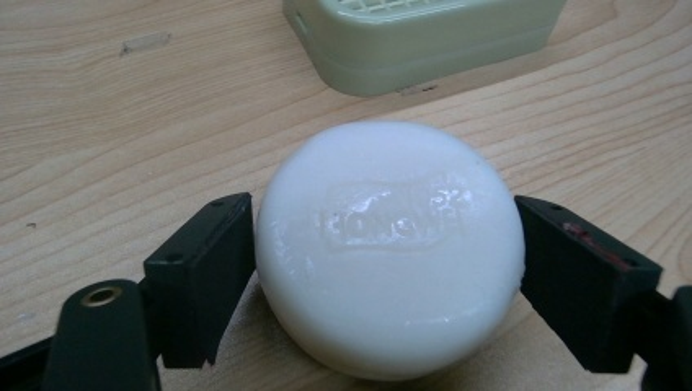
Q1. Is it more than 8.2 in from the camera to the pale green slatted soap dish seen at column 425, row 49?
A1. nope

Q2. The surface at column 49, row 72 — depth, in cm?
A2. 14.9 cm

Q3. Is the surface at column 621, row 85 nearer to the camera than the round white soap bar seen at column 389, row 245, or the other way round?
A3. the round white soap bar seen at column 389, row 245

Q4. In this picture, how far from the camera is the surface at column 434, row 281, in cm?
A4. 7.1 cm

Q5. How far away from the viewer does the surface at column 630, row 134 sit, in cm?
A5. 14.9 cm

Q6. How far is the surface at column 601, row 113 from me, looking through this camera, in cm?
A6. 15.5 cm

